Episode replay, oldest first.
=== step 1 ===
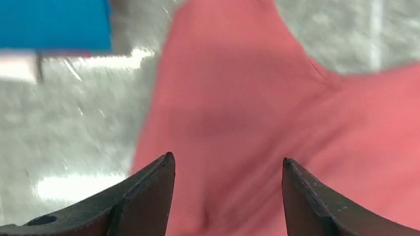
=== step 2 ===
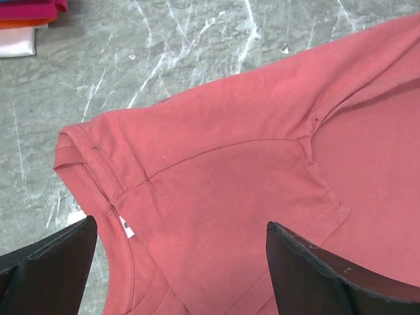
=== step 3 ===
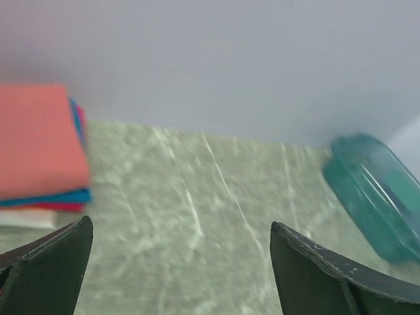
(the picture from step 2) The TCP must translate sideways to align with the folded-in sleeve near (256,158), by 7.2cm right.
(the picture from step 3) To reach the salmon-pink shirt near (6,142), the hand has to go left.
